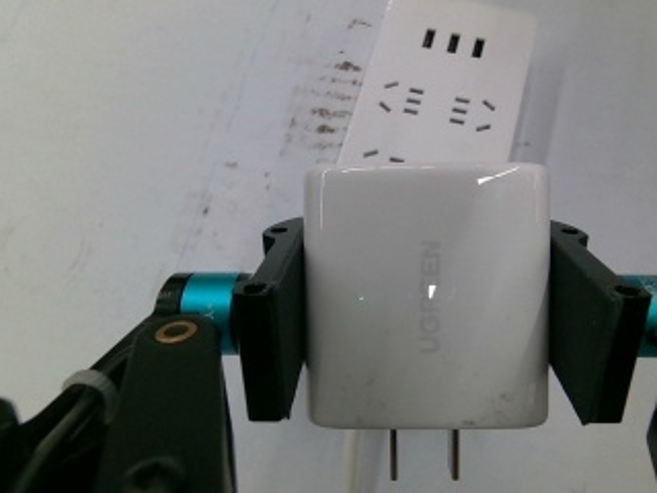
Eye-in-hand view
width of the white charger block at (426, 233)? Roughly 0.048 meters.
